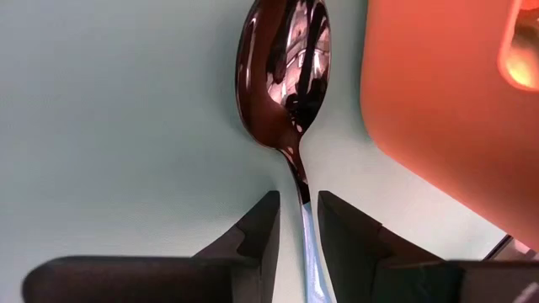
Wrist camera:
planar fingertip move to the shiny silver spoon @ (283, 50) ... left by 0.6 cm and up by 5.7 cm
